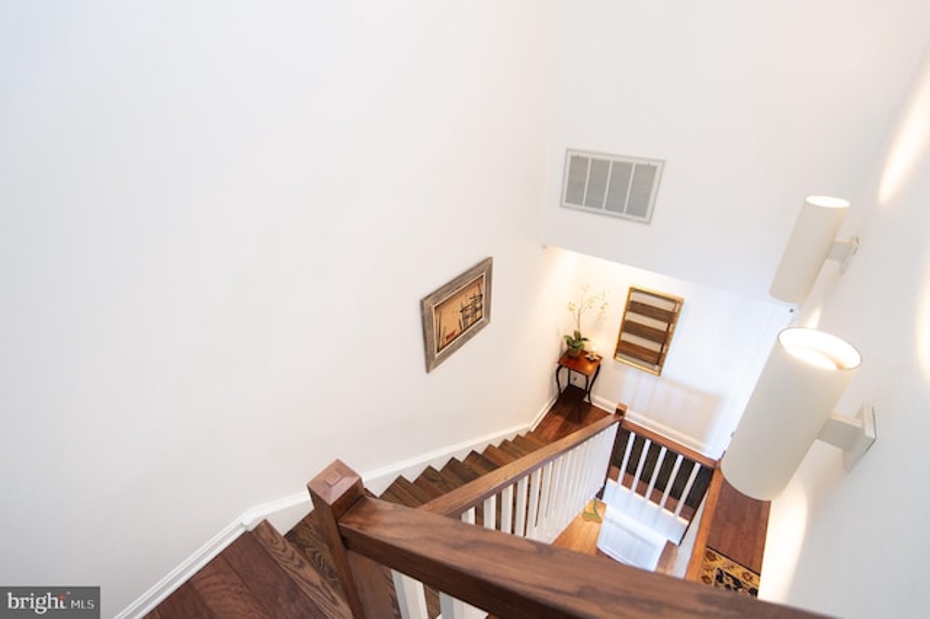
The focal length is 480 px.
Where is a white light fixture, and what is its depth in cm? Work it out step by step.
Position in the image: (795, 413)
Endpoints: (744, 493), (843, 340)
Size in the image = sqrt((843 - 744)**2 + (493 - 340)**2) = 182 px
Actual size ~ 41.9 cm
Distance = focal length * actual size / size in the image = 480 * 41.9 / 182 = 110.5 cm
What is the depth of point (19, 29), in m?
1.009
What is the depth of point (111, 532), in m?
1.359
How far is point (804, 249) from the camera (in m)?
1.587
